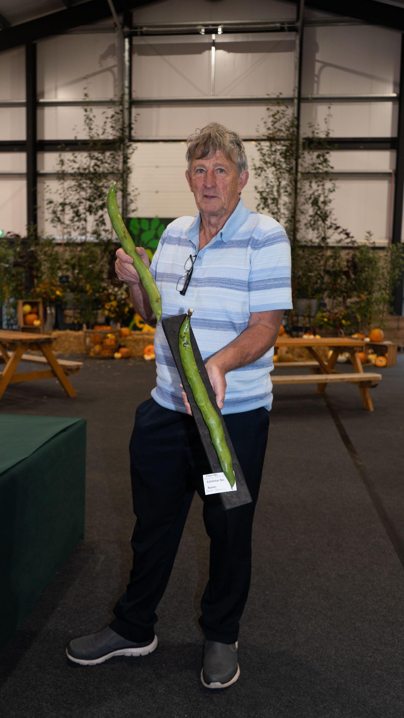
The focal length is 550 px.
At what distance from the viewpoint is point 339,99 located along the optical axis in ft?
32.7

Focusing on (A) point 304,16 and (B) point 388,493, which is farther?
(A) point 304,16

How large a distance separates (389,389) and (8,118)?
8783mm

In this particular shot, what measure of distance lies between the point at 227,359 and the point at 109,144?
9682mm

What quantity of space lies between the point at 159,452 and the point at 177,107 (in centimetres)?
999

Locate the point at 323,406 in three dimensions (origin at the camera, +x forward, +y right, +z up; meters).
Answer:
(4.95, 1.08, -0.43)

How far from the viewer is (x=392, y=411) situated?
4809 mm

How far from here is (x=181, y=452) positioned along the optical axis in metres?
1.42

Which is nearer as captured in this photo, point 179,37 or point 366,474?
point 366,474

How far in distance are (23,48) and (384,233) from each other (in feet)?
24.8

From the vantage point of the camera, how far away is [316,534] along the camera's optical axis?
2371 mm

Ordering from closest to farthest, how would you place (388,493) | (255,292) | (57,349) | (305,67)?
(255,292) → (388,493) → (57,349) → (305,67)

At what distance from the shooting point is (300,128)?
9914 millimetres

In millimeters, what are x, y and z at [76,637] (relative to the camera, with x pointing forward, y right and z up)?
(1651, -373, -828)

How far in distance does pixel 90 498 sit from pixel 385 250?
818 centimetres

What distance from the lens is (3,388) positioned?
15.1 ft

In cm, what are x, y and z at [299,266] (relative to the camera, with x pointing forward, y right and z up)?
(932, 164, 156)

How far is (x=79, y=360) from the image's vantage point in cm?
761

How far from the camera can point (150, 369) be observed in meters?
6.98

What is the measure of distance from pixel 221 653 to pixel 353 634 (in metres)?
0.47

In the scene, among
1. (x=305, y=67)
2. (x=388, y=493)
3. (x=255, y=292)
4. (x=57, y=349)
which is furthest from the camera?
(x=305, y=67)

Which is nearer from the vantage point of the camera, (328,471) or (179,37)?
(328,471)

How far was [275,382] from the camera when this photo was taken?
457cm
